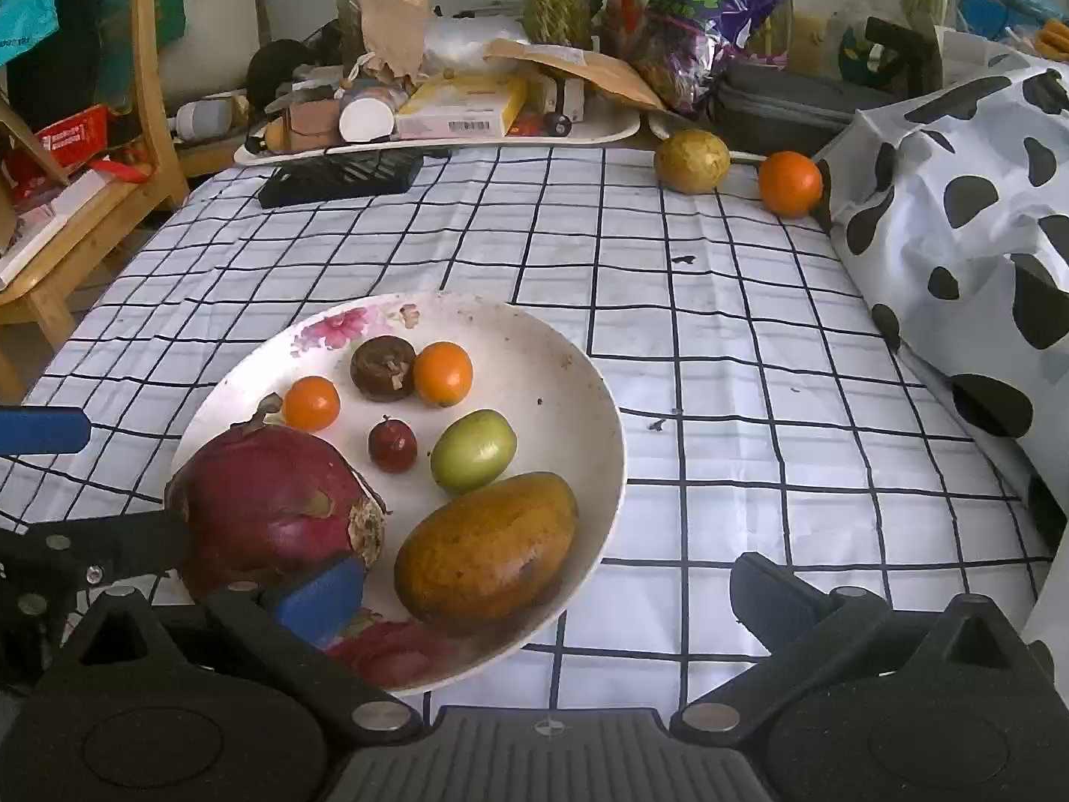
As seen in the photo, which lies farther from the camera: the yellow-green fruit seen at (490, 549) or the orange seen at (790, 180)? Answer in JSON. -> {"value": "orange"}
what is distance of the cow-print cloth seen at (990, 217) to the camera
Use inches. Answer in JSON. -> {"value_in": 11.0}
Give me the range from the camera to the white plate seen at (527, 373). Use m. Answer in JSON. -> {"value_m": 0.266}
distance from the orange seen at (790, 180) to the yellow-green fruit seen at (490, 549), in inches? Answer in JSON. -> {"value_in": 13.7}
